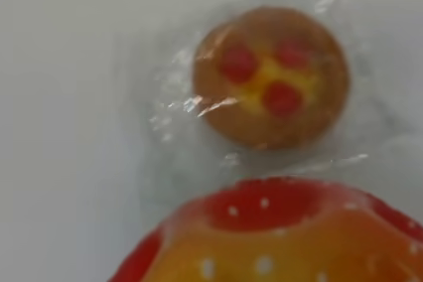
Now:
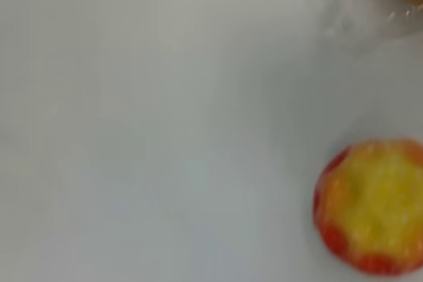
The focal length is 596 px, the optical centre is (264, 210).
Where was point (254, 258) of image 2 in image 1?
out of view
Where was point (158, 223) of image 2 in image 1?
out of view
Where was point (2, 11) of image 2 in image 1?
out of view
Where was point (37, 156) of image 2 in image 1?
out of view
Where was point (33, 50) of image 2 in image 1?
out of view
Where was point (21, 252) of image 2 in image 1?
out of view
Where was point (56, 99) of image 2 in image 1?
out of view
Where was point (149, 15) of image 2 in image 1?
out of view
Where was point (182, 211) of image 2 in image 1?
out of view
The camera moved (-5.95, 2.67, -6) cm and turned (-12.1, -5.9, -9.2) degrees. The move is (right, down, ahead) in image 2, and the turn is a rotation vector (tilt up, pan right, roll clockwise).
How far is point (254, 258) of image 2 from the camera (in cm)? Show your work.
In image 1: out of view, so can't triangulate
Estimated depth ≈ 30.6 cm
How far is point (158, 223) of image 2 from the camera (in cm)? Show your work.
In image 1: out of view, so can't triangulate
Estimated depth ≈ 31.2 cm
